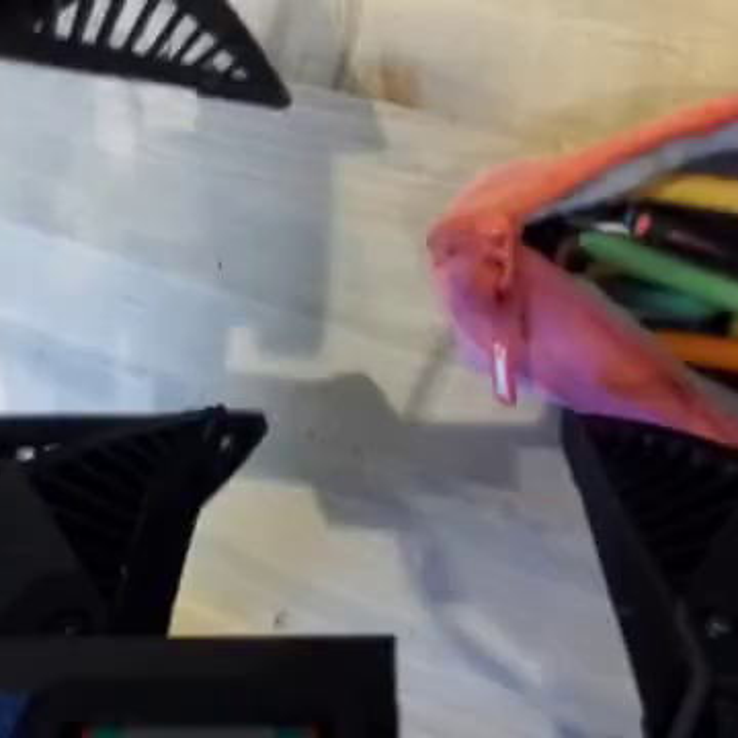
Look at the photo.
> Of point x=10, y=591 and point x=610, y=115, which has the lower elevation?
Point x=610, y=115.
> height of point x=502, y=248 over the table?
Roughly 3.6 inches.
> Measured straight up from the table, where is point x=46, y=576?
Roughly 8.6 inches.
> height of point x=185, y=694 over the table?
Roughly 9.1 inches.
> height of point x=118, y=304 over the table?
Roughly 0.0 inches.
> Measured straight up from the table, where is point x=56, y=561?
Roughly 8.5 inches.
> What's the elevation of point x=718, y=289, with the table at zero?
Roughly 1.8 inches.
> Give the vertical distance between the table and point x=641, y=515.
Roughly 7.0 inches.
